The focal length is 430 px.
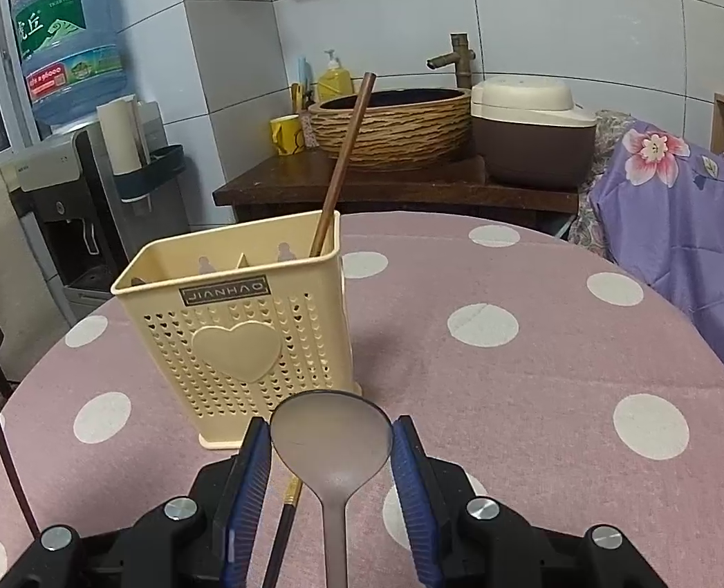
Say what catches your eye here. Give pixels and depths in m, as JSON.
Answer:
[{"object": "cream basket", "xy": [240, 345], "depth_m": 0.252}, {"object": "grey spoon", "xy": [334, 449], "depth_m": 0.117}, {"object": "pink spotty table", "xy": [538, 373], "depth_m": 0.342}]

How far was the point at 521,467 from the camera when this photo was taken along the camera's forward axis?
26.6 cm

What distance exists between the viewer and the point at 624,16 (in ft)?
2.566

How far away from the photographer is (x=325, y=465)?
0.378 ft

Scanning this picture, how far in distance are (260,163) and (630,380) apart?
104.0 cm

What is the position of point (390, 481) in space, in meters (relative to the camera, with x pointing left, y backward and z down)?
(-0.021, -0.273, 0.128)

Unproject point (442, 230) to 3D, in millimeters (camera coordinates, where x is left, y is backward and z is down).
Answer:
(-115, -596, -91)

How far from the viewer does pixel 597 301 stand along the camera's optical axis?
0.412 meters

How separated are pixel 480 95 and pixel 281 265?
61.6cm

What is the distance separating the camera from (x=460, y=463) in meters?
0.278

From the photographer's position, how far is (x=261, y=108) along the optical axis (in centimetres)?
110.0

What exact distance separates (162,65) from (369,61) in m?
0.574

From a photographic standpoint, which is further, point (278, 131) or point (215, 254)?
point (278, 131)

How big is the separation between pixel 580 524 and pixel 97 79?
1.138 m

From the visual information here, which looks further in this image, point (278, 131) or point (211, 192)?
point (278, 131)

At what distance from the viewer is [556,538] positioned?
2.76 inches

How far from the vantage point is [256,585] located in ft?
0.691

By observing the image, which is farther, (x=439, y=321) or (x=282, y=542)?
(x=439, y=321)
